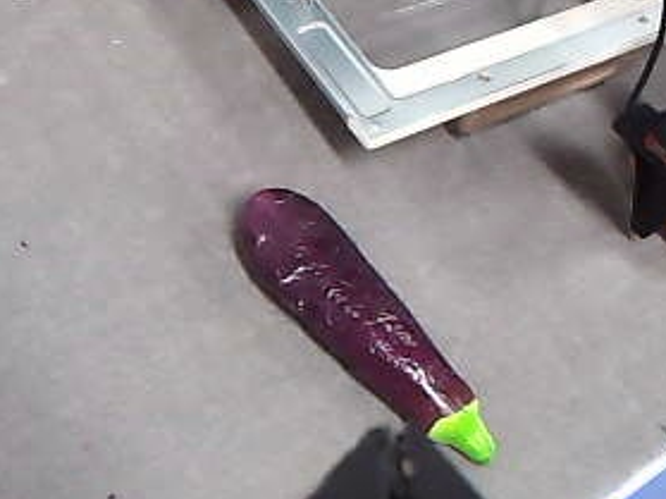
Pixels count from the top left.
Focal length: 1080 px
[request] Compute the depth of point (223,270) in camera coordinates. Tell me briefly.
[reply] Estimated at 21.1 inches.
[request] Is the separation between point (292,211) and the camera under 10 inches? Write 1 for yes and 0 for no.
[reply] 0
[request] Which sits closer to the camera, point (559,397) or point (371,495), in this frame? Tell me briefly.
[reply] Looks like point (371,495).
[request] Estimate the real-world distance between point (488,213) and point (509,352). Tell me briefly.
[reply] Straight line: 3.3 inches.
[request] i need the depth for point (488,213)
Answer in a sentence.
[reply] I'd say 22.9 inches.
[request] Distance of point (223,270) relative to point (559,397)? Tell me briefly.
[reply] Just about 7.0 inches.
